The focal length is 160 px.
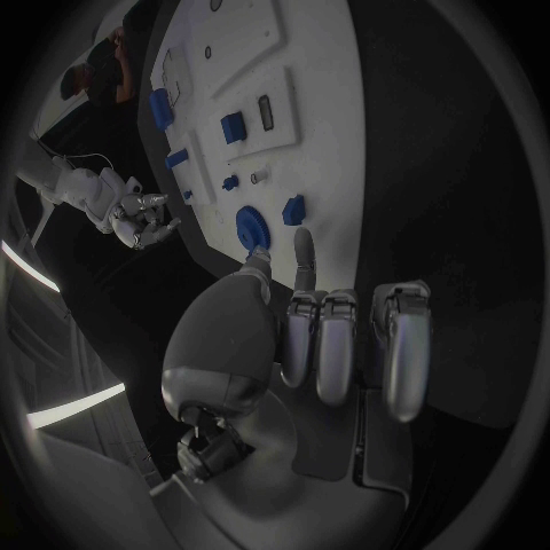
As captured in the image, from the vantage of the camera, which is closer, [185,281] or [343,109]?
[343,109]

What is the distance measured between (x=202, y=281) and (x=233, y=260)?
39.25 inches

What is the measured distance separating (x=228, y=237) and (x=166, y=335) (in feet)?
3.76

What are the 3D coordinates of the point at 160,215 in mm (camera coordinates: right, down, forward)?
(-260, -110, 284)

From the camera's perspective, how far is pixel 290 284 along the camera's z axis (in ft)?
0.71

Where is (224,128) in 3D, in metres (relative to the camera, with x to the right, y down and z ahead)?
(-0.046, -0.103, 0.108)

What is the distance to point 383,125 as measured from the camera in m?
0.06

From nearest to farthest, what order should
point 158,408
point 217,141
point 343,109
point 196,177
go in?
point 343,109 < point 217,141 < point 196,177 < point 158,408

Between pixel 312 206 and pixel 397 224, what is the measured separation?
7.0 centimetres

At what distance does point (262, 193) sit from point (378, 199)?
114mm

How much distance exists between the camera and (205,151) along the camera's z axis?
7.09 inches

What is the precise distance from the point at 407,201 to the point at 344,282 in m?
0.09

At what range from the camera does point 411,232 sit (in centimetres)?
8.3

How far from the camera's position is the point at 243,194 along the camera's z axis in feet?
0.60

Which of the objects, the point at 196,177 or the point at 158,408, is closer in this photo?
the point at 196,177

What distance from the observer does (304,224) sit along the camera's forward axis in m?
0.14

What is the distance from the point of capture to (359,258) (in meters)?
0.12

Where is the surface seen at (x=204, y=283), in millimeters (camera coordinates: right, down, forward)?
(-579, 43, 1177)

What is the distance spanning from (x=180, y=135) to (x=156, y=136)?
0.20 metres

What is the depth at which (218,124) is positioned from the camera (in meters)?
0.13

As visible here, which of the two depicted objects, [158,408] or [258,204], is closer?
[258,204]

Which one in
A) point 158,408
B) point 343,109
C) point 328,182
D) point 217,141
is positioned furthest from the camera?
point 158,408

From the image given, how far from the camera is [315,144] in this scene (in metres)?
0.10
